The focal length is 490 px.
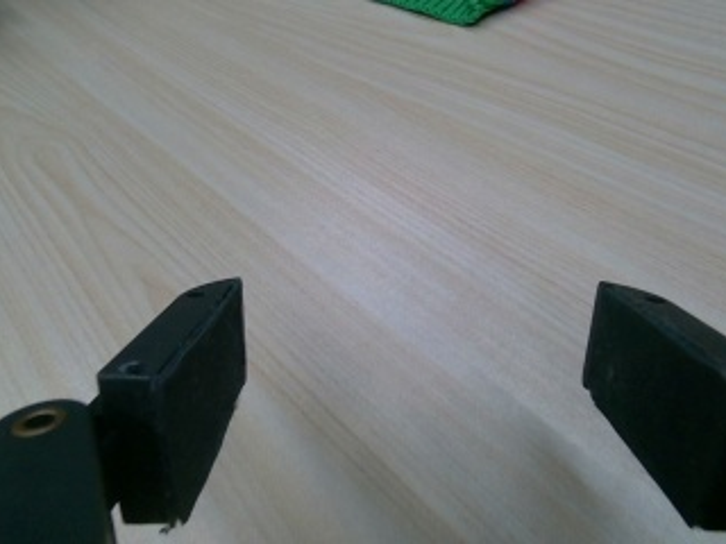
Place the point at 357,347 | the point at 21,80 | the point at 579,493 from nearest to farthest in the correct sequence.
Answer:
the point at 579,493
the point at 357,347
the point at 21,80

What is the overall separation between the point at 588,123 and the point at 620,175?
1.07 inches

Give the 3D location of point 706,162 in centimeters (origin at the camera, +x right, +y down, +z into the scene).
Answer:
(11.1, -3.6, 15.8)

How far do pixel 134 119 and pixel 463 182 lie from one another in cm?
15.0

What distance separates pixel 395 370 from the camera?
0.133 m

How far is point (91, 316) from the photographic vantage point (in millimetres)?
159

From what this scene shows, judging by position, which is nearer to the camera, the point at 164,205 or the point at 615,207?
the point at 615,207

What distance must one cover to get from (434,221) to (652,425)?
0.095 m

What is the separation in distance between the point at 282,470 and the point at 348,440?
0.018m

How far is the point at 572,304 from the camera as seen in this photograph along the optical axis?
0.448 feet

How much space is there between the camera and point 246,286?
0.516 feet

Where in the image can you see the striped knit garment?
(450, 7)

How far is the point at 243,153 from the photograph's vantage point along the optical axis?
194mm

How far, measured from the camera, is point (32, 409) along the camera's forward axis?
6.5 centimetres

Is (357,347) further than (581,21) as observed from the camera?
No

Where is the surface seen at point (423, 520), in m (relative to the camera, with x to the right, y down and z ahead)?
(0.014, 0.057, 0.112)

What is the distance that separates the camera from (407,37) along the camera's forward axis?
0.736ft

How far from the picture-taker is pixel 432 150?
179 mm
